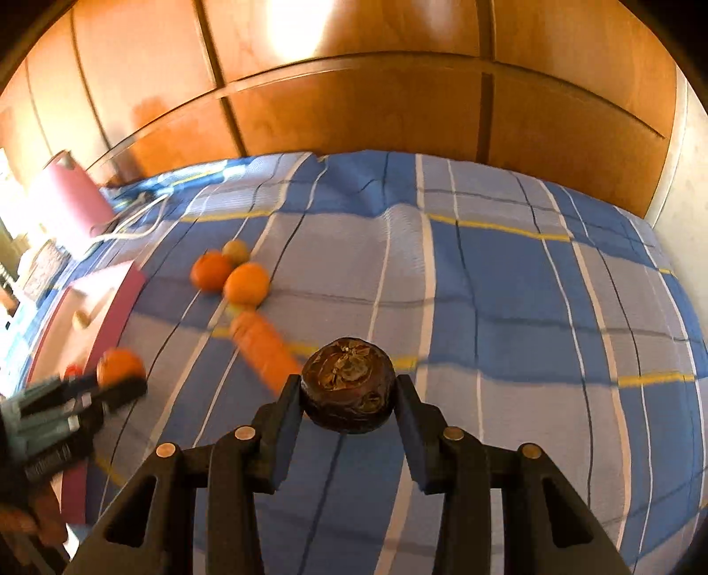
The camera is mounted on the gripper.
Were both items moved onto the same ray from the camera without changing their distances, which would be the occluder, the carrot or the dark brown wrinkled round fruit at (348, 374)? The dark brown wrinkled round fruit.
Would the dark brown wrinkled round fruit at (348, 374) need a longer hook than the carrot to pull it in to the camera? No.
